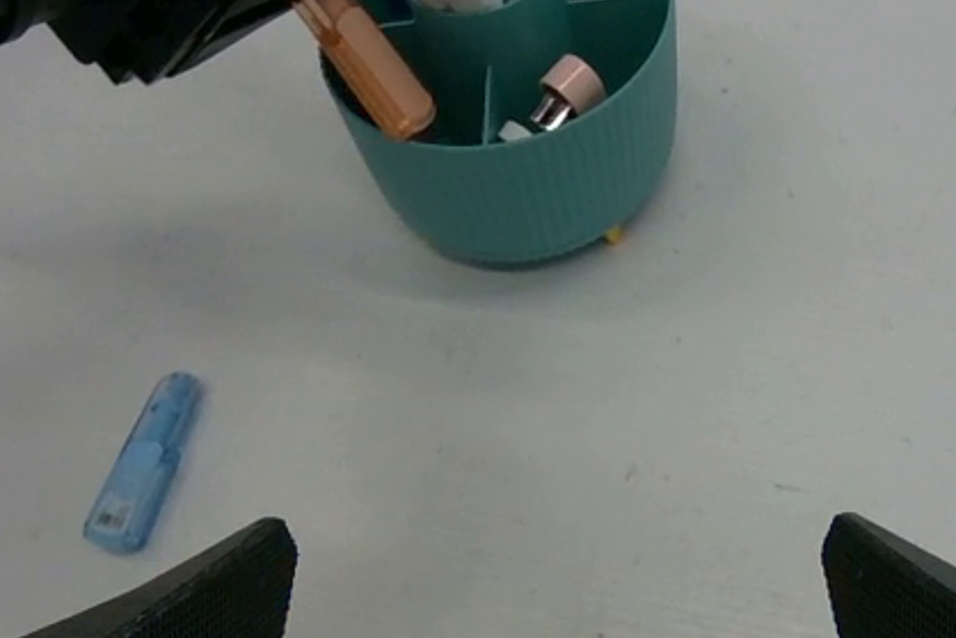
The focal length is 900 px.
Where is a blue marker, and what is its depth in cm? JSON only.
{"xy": [124, 513], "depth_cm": 37.8}
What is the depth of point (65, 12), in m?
0.252
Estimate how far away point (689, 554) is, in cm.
35.1
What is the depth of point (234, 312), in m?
0.435
